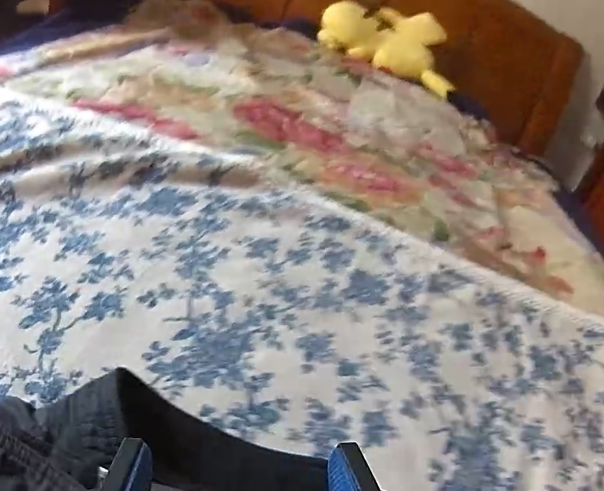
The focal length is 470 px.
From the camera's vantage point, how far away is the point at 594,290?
640mm

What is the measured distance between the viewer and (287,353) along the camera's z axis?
0.362 m

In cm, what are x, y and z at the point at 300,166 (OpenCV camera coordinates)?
(0.0, -11.8, 69.5)

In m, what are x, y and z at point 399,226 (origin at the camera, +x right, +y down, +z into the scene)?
(0.132, -0.028, 0.632)

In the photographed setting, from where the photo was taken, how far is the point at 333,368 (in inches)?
14.45

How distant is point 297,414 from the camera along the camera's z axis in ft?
1.035

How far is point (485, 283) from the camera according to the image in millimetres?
577

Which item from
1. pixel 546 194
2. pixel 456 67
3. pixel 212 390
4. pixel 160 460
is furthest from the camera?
pixel 456 67

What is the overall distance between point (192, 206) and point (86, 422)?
0.303m

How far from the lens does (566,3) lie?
1.417 metres

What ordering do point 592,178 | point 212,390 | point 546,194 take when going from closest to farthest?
point 212,390 < point 546,194 < point 592,178

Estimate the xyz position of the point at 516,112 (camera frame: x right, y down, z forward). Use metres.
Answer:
(0.785, -0.510, 1.551)

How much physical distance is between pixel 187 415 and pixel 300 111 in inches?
31.55

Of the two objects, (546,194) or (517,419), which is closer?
(517,419)

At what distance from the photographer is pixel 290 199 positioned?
57.4cm

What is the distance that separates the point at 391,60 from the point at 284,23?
369mm

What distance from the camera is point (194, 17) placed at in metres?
1.294

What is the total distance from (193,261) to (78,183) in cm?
15.8

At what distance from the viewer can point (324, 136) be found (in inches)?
34.88

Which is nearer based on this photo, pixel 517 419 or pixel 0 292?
pixel 0 292

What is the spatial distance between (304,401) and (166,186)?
292mm

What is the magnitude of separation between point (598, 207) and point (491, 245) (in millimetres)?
836

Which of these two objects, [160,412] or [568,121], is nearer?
[160,412]
